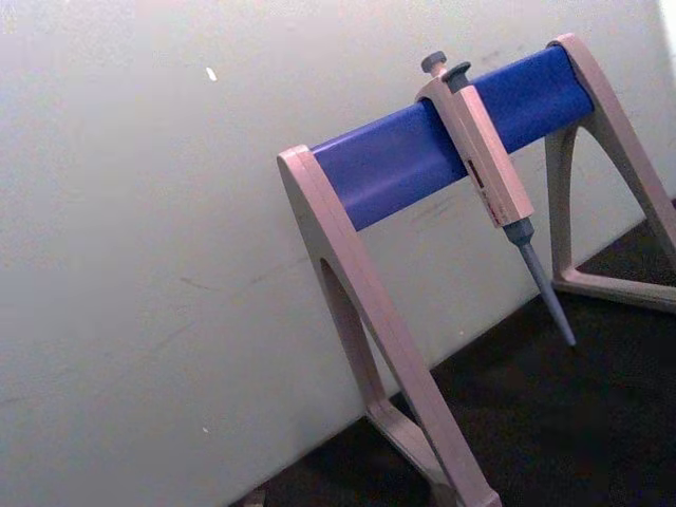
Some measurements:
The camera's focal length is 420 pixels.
Q1. Depth estimate for the point at (644, 312), please. Answer in centimetres. Number only.
A1. 29.1

Q2. Work out how far the point at (622, 468) is from the camera's viewpoint. Answer in centimetres. Number only.
A2. 20.0

Q3. Which of these two is further from the camera: the point at (446, 327), the point at (129, 411)?
A3. point at (446, 327)

Q4. Depth to the point at (389, 154), please. Answer in centimetres. Number only.
A4. 20.8

Q5. depth of the point at (259, 249)
Answer in centimetres. Number only.
A5. 37.7

Q6. If you measured straight from the point at (469, 117) to the point at (259, 249) with a ruler, what would you get in centimetres? Number only.
A6. 22.7

Q7. how far is it the point at (389, 154) to the point at (129, 411)
Answer in centimetres. Number only.
A7. 32.9

Q8. What depth would a depth sensor at the camera report for the point at (469, 117) in centimetres? Number only.
A8. 20.9

